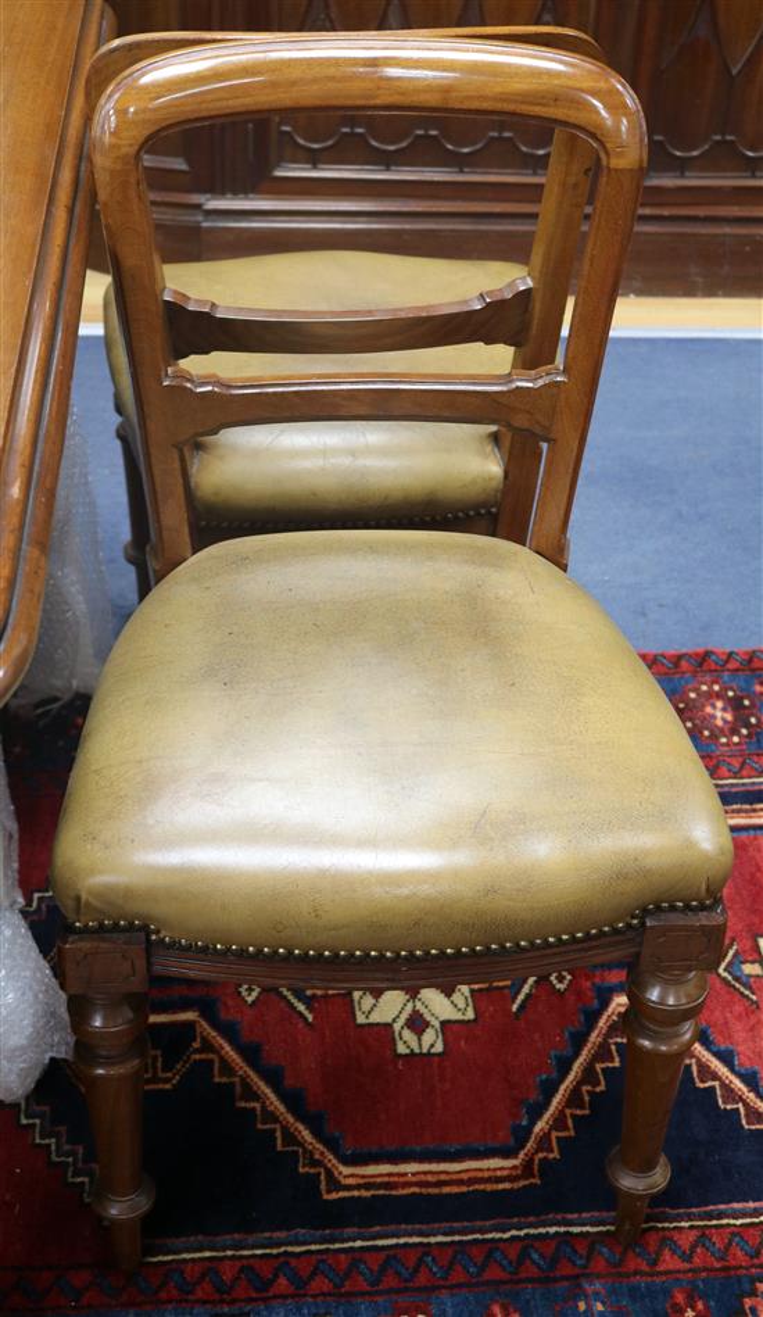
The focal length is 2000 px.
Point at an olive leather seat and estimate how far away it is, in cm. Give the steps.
Location: (380, 752)
Opposite edges: (81, 747), (702, 769)
Apparent size = sqrt((702 - 81)**2 + (769 - 747)**2) = 621 px
Physical size ~ 47.1 cm
Depth = focal length * physical size / apparent size = 2000 * 47.1 / 621 = 151.7 cm
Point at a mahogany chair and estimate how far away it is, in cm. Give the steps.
Location: (378, 669)
Opposite edges: (353, 45), (619, 1235)
Apparent size = sqrt((619 - 353)**2 + (1235 - 45)**2) = 1219 px
Physical size ~ 93.7 cm
Depth = focal length * physical size / apparent size = 2000 * 93.7 / 1219 = 153.7 cm
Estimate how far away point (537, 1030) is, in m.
1.925
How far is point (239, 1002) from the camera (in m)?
1.948
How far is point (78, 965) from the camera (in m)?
1.494
